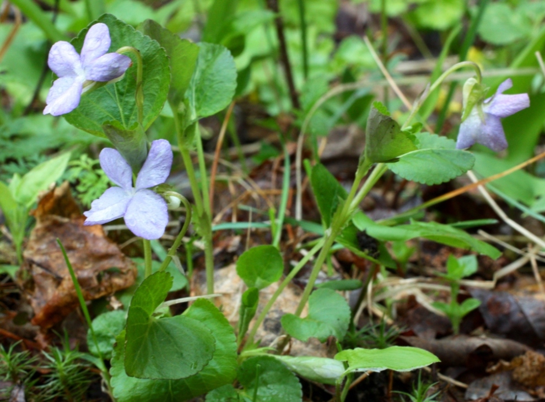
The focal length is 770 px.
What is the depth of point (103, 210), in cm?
15.3
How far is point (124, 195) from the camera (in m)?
0.157
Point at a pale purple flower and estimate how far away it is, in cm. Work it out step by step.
Position in the image: (136, 197)
Opposite edges: (125, 223), (155, 140)
Span in pixels = sqrt((155 - 125)**2 + (223 - 140)**2) = 88 px
True span ~ 1.8 cm
Distance = focal length * true span / span in pixels = 770 * 1.8 / 88 = 15.8 cm
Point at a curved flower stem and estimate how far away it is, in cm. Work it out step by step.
Position in the image: (281, 289)
Opposite edges: (246, 343), (320, 239)
Span in pixels = sqrt((320 - 246)**2 + (343 - 239)**2) = 128 px
True span ~ 3.2 cm
Distance = focal length * true span / span in pixels = 770 * 3.2 / 128 = 19.2 cm
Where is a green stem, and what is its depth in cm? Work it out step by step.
Position in the image: (85, 313)
Opposite edges: (59, 239), (112, 394)
Span in pixels = sqrt((112 - 59)**2 + (394 - 239)**2) = 164 px
True span ~ 3.9 cm
Distance = focal length * true span / span in pixels = 770 * 3.9 / 164 = 18.3 cm
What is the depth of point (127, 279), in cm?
21.2
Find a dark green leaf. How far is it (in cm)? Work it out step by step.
Position in the image: (163, 336)
Opposite edges: (139, 287), (183, 377)
Span in pixels = sqrt((183 - 139)**2 + (377 - 287)**2) = 100 px
True span ~ 2.1 cm
Distance = focal length * true span / span in pixels = 770 * 2.1 / 100 = 16.2 cm
